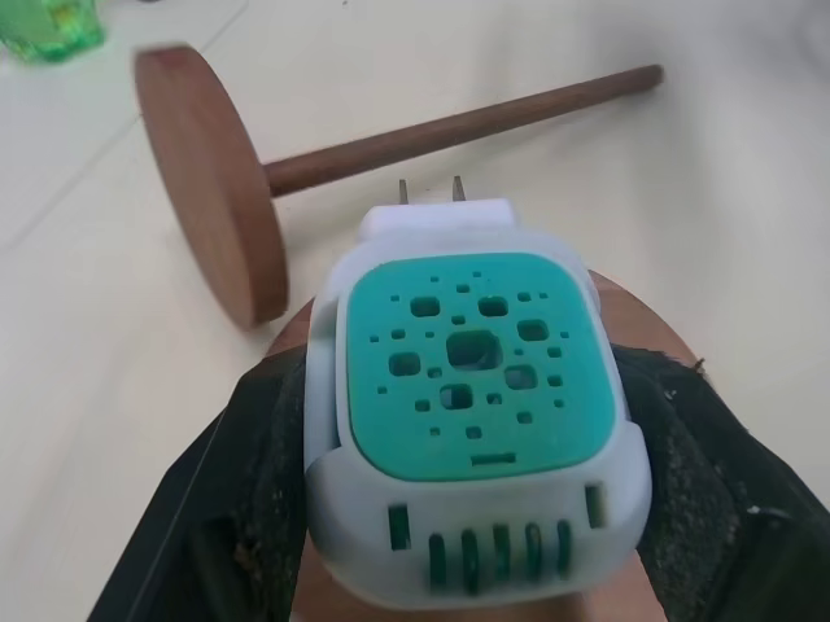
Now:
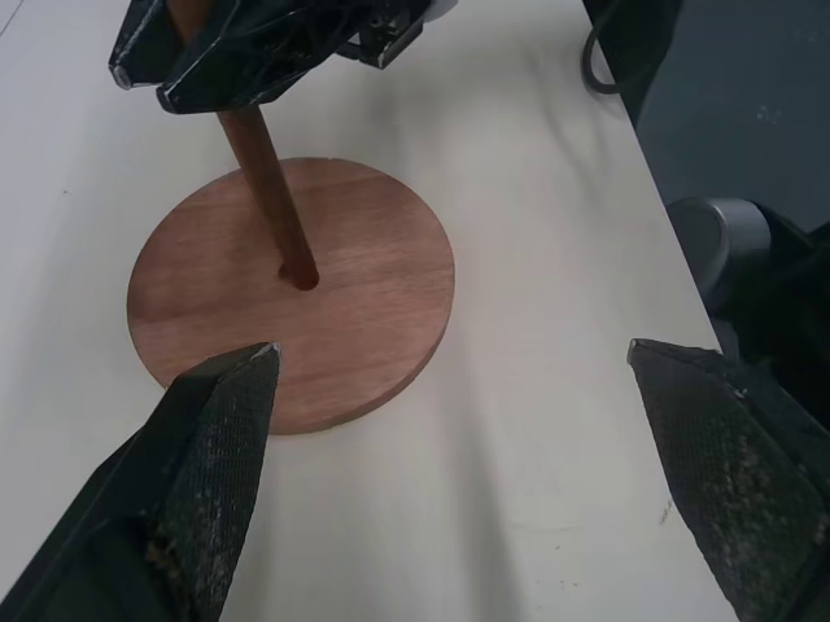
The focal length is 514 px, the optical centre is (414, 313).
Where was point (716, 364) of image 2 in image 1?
on the gripper
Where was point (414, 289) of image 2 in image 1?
hidden
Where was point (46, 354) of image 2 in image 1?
[123, 450]
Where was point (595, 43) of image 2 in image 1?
out of view
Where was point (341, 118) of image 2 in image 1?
[549, 198]
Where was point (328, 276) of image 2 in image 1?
hidden
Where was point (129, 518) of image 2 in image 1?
on the gripper
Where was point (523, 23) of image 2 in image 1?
[800, 108]
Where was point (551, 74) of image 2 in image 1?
out of view
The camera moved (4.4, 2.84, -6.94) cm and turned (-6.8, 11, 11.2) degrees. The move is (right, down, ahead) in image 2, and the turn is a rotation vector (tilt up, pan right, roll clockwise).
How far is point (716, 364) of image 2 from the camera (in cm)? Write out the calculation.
Match in image 1: it moves with the camera, so can't triangulate
Estimated depth ≈ 7.8 cm
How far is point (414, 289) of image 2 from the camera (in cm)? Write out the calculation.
Match in image 1: hidden, so can't triangulate
Estimated depth ≈ 22.0 cm
